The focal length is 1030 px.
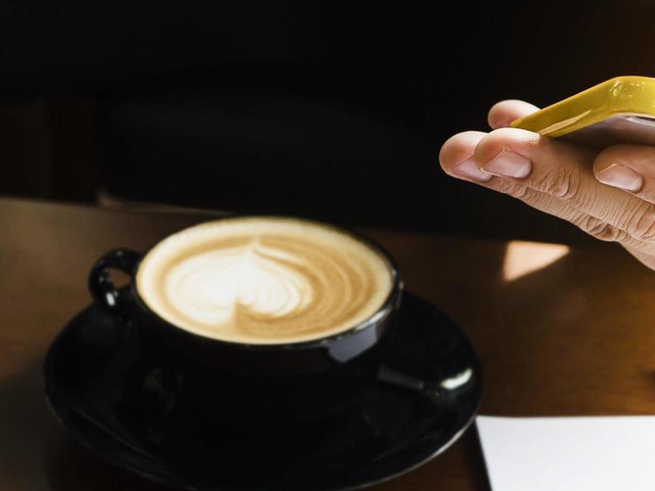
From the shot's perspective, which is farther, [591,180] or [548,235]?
[548,235]

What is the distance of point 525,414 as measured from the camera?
1.73 ft

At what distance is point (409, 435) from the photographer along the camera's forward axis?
0.48 meters

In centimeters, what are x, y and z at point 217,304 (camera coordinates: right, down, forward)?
(-5, 3, 50)

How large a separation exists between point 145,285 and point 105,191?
779 millimetres

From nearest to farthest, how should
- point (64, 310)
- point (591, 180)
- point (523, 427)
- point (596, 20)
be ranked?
point (591, 180) → point (523, 427) → point (64, 310) → point (596, 20)

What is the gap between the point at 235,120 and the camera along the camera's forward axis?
3.62 ft

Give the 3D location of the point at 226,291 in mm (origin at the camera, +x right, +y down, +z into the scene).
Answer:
(-49, 23, 512)

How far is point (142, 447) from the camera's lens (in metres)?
0.46

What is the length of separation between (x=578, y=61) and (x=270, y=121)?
0.33m

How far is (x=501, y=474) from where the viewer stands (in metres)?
0.48

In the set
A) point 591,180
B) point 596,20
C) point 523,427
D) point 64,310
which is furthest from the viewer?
point 596,20

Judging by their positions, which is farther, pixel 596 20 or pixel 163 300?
pixel 596 20

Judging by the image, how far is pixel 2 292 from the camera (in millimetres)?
634

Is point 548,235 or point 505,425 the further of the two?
point 548,235

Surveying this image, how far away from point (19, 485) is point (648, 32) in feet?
2.45

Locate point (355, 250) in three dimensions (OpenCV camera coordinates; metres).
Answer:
(0.02, 0.00, 0.55)

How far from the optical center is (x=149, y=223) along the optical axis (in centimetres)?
71

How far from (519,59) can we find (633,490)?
2.14ft

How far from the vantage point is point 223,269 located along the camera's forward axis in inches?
20.8

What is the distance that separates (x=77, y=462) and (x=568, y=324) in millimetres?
295

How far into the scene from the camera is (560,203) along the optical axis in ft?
1.52

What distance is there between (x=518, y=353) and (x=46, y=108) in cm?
93
